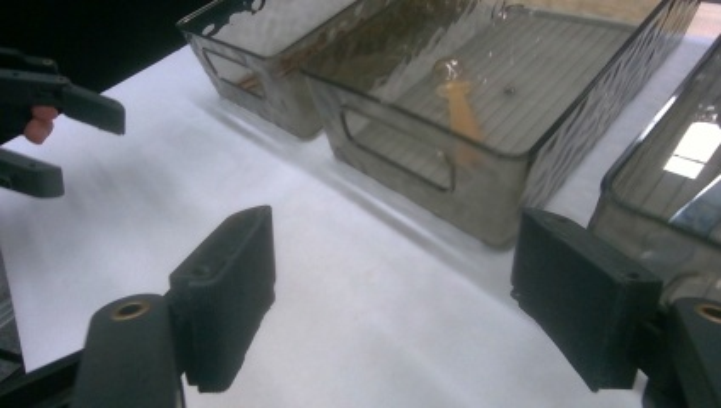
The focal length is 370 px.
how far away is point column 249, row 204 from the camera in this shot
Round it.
0.27 m
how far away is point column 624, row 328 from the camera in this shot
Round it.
0.07 m
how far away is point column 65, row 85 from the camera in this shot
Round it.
0.25 m
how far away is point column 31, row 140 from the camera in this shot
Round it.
0.26 m
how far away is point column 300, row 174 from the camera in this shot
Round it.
0.28 m
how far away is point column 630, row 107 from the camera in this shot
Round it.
0.26 m
